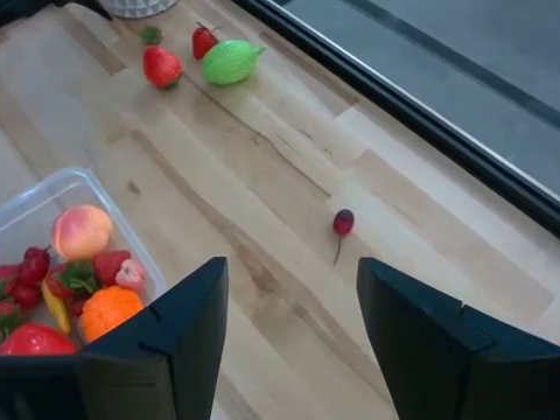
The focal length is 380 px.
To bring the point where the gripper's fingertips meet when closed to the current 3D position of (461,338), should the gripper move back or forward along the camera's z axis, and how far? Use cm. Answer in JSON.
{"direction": "back", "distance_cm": 4.6}

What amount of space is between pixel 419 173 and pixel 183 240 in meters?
0.26

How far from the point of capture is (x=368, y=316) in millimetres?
100

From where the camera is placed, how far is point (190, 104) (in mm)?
458

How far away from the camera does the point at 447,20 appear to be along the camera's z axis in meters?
1.77

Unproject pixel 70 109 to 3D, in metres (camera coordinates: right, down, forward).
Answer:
(-0.259, -0.125, 0.459)

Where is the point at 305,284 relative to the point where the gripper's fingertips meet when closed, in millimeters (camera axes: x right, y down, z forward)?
(16, 51, 246)

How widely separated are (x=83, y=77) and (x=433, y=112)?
435 millimetres

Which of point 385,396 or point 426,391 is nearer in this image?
point 426,391

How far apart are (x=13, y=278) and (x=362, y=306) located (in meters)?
0.35

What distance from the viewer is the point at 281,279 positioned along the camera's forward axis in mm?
359

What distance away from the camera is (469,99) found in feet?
5.06

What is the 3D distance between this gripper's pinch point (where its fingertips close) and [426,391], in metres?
0.04

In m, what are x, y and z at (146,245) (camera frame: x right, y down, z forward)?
(-0.134, 0.036, 0.376)

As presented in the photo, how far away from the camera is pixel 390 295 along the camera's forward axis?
0.282 feet

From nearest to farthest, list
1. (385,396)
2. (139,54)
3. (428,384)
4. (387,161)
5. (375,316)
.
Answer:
(428,384)
(375,316)
(385,396)
(387,161)
(139,54)

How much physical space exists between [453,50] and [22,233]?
181.2 centimetres

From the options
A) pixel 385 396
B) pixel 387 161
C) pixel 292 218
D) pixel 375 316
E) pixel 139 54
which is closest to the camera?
pixel 375 316

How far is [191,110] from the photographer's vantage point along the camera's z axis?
0.45 m

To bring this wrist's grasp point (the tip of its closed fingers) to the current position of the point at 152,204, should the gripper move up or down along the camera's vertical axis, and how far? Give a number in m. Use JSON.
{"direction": "up", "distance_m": 0.024}

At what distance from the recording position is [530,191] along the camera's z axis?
38.1 centimetres

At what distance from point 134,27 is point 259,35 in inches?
7.04

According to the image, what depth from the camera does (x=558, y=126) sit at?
4.836 ft

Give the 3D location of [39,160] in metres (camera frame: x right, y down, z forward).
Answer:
(-0.277, -0.057, 0.425)

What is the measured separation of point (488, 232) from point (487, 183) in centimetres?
5.5

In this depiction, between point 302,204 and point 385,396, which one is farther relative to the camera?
point 302,204
